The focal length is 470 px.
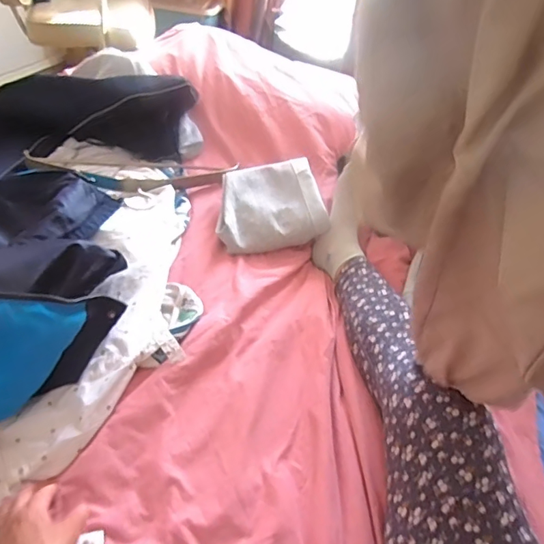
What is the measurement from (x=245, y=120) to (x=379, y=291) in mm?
600

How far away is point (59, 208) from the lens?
751 mm

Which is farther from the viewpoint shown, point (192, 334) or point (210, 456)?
point (192, 334)

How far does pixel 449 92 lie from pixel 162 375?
523 millimetres

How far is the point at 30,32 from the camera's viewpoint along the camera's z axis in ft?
6.146

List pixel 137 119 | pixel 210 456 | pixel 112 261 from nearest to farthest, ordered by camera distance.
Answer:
1. pixel 210 456
2. pixel 112 261
3. pixel 137 119

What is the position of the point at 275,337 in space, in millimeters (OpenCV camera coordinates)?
(6, 104, 747)

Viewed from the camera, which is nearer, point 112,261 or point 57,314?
point 57,314

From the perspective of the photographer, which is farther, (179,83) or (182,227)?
(179,83)

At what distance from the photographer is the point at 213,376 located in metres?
0.692

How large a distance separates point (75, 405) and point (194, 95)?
78.1cm

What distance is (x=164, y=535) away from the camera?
0.537 m

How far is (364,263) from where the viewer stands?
824 mm

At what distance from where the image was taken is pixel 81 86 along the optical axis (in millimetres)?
1022

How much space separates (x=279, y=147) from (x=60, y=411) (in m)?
0.737

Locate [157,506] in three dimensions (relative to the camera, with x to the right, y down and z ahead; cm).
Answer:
(-13.6, 27.8, 56.2)

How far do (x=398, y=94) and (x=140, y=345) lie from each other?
20.15 inches

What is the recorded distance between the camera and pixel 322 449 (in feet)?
2.046

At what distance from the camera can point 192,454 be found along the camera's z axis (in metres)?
0.608

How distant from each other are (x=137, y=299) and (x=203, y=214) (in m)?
0.293

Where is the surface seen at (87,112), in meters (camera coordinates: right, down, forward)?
(-0.408, -0.353, 1.045)

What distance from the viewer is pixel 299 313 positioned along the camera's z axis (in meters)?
0.788

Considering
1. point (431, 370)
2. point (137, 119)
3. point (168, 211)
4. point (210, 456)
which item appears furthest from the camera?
point (137, 119)
